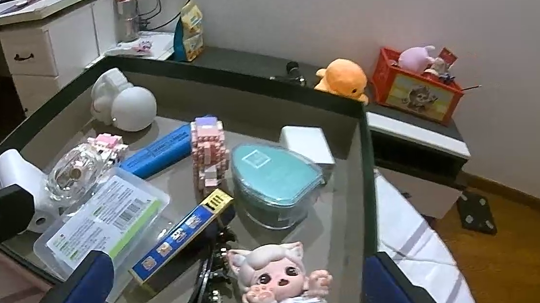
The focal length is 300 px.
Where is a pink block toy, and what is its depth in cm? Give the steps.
Position in the image: (209, 149)
Edges: (192, 157), (227, 154)
Apparent size = √((227 - 192)² + (157 - 154)²) = 35 px
True size ≈ 2.5 cm
Distance from the camera = focal length × true size / apparent size = 300 × 2.5 / 35 = 21.4 cm
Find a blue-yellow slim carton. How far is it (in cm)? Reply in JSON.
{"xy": [184, 238], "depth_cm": 17.7}
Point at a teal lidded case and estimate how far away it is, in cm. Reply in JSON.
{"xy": [273, 177], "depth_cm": 21.1}
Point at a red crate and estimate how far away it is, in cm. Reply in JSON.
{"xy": [415, 86], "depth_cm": 89.8}
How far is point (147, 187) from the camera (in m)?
0.20
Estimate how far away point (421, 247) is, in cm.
20.9
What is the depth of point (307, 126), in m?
0.28
